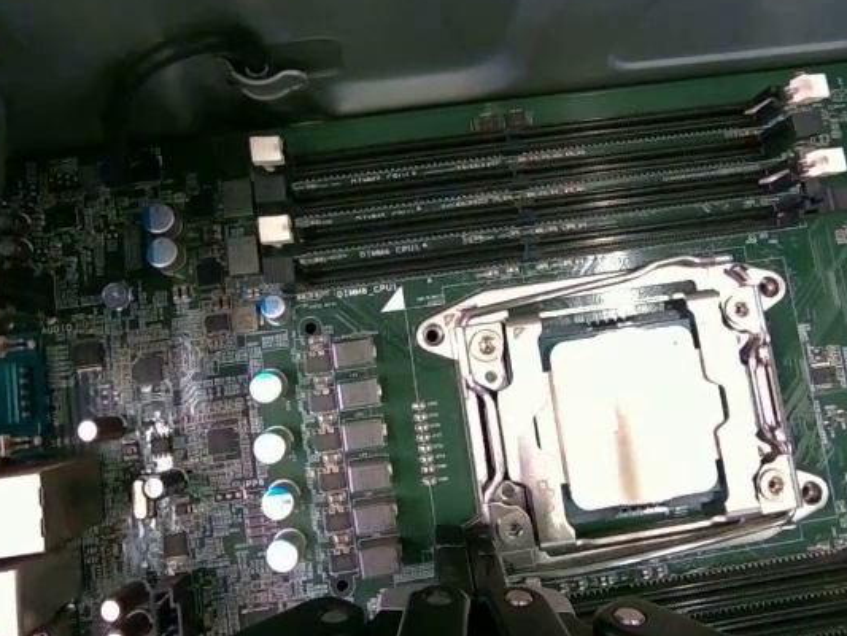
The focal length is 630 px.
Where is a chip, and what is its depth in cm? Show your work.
Location: (377, 554)
Endpoints: (358, 560), (399, 555)
Size in pixels = √((399 − 358)² + (560 − 555)²) = 41 px
Actual size ≈ 1.0 cm
Depth = focal length × actual size / size in pixels = 630 × 1.0 / 41 = 15.4 cm
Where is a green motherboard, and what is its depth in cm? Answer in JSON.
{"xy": [154, 339], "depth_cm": 16.5}
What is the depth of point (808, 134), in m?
0.160
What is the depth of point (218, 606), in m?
0.158
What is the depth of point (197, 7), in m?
0.125
